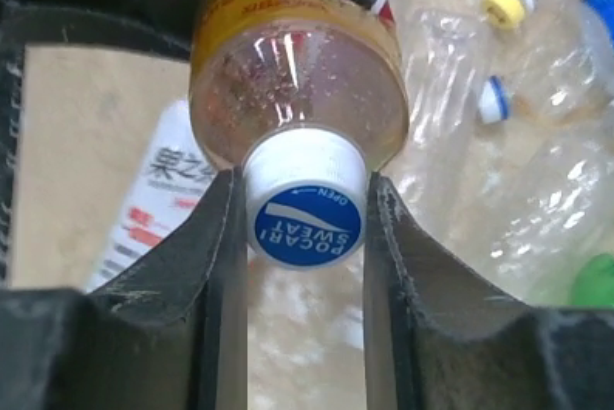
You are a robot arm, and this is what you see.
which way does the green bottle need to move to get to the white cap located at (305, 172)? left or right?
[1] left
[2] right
[1]
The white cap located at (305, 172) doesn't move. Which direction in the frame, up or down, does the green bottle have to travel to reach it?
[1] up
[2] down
[1]
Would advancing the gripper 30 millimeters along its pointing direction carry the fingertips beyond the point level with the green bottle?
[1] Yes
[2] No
[2]
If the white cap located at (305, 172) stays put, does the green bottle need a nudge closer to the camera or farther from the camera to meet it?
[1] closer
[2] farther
[1]
